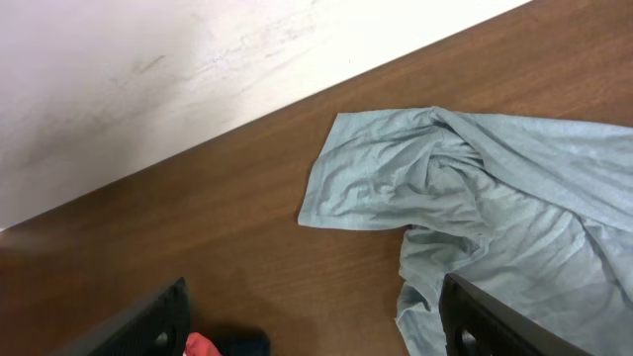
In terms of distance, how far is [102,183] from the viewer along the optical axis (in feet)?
1.725

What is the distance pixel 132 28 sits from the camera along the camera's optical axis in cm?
27.3

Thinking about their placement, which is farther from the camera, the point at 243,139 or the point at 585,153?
the point at 243,139

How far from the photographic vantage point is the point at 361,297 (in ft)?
1.213

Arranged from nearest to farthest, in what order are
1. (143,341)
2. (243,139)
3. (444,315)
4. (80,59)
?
(143,341) < (444,315) < (80,59) < (243,139)

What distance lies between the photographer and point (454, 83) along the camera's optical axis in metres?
0.391

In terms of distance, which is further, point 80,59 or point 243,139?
point 243,139

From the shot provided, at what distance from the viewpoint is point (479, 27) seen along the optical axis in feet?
1.299

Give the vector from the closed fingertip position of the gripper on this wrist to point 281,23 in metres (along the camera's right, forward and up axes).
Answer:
(-0.035, 0.218, 0.186)

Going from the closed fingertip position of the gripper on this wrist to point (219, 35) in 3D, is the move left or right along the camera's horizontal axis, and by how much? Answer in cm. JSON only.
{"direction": "left", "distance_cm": 9.4}

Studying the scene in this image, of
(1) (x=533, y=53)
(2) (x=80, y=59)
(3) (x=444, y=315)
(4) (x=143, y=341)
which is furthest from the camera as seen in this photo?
(1) (x=533, y=53)

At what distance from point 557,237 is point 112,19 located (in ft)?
1.504

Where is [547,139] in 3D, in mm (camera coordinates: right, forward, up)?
(249, 346, 42)

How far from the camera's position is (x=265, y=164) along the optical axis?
0.448 metres

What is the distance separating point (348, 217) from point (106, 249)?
0.394m

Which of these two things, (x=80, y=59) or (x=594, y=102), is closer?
(x=80, y=59)

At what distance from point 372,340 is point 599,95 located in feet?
1.187

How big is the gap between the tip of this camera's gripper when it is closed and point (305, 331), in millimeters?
322

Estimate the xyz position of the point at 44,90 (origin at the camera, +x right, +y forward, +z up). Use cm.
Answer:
(-26.7, 31.0, 8.6)

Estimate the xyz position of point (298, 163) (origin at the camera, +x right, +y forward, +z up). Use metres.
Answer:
(-0.026, 0.433, 0.020)

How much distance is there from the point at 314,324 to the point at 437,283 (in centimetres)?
15.1

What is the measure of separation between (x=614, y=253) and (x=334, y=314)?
0.288 meters

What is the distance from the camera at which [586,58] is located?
35.1 centimetres

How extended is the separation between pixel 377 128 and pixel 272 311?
0.265 metres

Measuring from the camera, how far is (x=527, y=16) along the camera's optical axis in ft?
1.248

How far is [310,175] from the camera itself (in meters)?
0.423

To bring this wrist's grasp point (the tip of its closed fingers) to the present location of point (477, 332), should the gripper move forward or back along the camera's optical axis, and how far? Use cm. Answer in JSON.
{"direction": "back", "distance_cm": 2.0}
